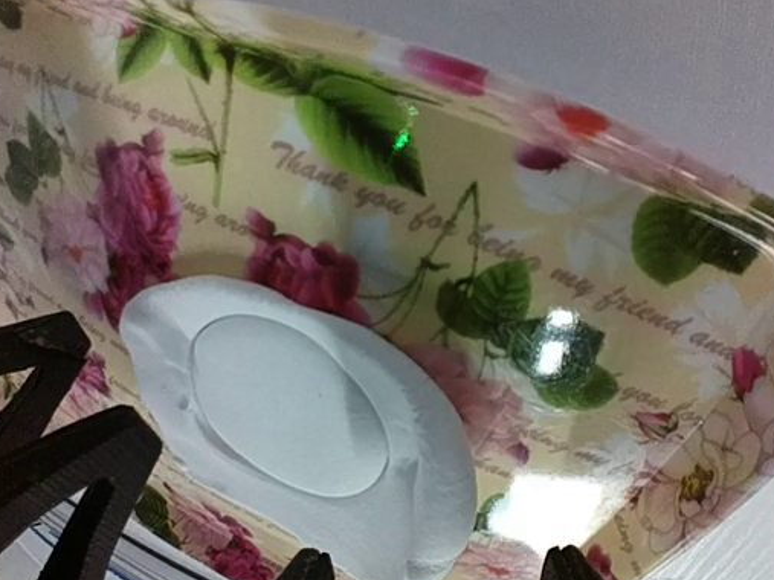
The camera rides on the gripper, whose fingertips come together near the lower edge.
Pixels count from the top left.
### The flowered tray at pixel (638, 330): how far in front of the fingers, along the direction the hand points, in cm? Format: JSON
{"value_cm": 1.2}

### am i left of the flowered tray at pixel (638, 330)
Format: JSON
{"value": true}

